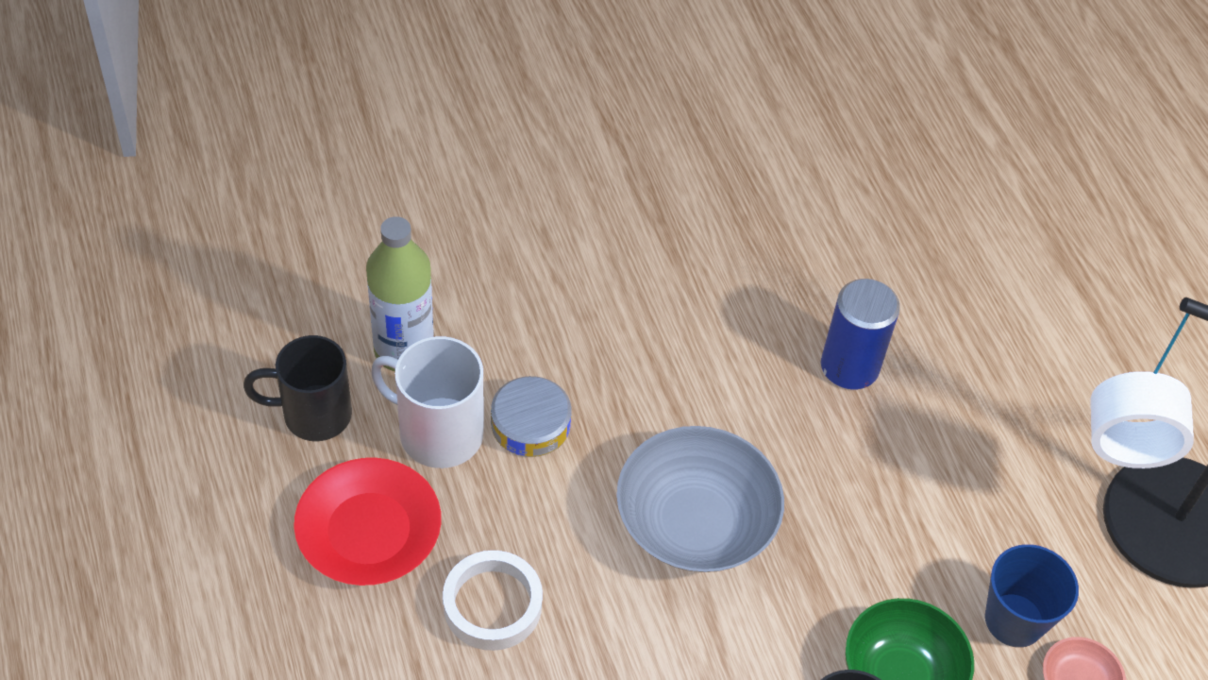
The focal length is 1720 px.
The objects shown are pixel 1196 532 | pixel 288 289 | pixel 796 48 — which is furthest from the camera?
pixel 796 48

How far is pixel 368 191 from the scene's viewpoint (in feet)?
6.596

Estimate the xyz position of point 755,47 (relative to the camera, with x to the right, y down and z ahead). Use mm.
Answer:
(193, -372, 2184)

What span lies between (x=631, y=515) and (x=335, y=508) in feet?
0.995

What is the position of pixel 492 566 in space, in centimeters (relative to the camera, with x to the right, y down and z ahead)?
(-11.2, 22.7, 171.9)

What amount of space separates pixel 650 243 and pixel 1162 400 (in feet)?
2.077

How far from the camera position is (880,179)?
2.065m

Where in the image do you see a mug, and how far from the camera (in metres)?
(309, 373), 1.822 metres

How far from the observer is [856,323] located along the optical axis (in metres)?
1.787

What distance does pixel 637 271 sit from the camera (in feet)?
6.439

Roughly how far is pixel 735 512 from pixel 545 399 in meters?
0.233

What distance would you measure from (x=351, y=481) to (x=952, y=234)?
2.513 ft

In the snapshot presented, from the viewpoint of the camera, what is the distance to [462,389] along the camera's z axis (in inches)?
71.59

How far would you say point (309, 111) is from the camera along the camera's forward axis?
2078 mm

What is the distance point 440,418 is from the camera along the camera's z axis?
1719 mm

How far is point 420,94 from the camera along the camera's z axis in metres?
2.105

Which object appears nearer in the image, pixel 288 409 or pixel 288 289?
pixel 288 409

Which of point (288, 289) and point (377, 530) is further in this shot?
point (288, 289)
